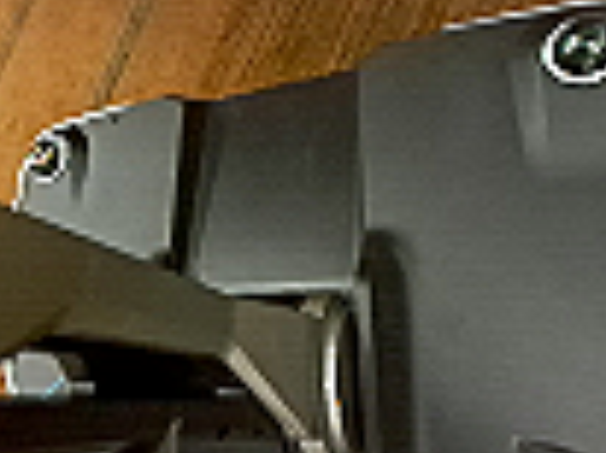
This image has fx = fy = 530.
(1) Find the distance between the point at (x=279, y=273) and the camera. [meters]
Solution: About 0.481 m from the camera.
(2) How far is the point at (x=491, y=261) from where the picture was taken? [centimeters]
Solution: The camera is 40.6 cm from the point at (x=491, y=261).
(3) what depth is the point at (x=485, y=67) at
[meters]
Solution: I'd estimate 0.454 m.
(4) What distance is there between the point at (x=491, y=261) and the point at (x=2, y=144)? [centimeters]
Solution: approx 94.4 cm
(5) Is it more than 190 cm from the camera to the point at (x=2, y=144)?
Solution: No.
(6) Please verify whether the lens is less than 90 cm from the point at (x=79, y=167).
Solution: Yes.
